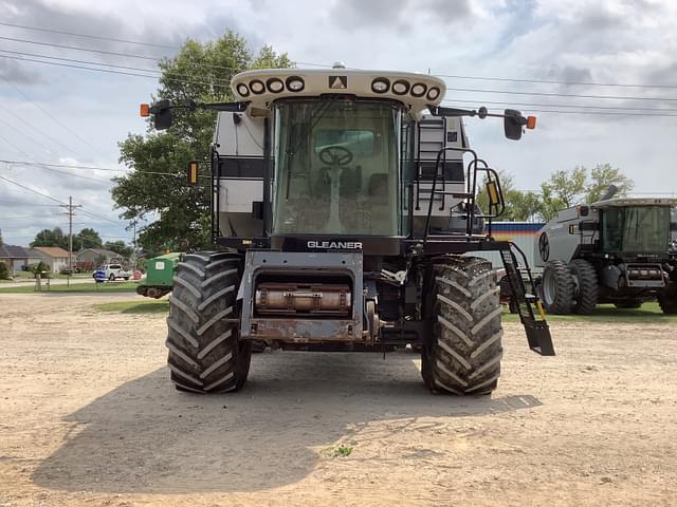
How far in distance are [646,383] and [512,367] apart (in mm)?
1655

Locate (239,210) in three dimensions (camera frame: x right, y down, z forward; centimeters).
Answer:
(-114, -49, 742)

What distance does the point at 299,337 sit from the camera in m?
5.38

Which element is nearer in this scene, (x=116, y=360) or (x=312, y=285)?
(x=312, y=285)

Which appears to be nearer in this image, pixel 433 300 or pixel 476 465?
pixel 476 465

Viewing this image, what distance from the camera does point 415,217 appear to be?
7.08m

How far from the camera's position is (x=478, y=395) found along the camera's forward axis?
20.9 feet

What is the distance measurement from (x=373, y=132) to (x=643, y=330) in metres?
9.89

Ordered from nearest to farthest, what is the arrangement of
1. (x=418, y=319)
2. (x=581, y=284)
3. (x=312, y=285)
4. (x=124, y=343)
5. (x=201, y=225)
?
(x=312, y=285)
(x=418, y=319)
(x=124, y=343)
(x=581, y=284)
(x=201, y=225)

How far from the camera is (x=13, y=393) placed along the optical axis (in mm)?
6641

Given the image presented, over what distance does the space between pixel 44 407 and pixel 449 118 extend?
5.64m

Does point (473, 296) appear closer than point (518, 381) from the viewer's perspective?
Yes

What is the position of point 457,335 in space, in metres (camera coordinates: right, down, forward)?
(1.09, 0.75, 5.91)

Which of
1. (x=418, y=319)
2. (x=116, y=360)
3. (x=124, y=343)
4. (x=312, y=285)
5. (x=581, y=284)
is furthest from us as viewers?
(x=581, y=284)

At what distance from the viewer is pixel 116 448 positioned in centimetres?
461

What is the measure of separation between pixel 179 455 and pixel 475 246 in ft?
11.5

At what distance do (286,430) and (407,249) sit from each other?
2.17m

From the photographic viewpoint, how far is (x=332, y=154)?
6.10 m

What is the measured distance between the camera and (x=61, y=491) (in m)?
3.77

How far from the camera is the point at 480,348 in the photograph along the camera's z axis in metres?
5.92

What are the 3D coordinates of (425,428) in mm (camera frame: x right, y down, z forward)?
(704, 1412, 5188)

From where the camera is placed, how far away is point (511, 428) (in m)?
5.23

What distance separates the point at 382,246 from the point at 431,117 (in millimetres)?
2533
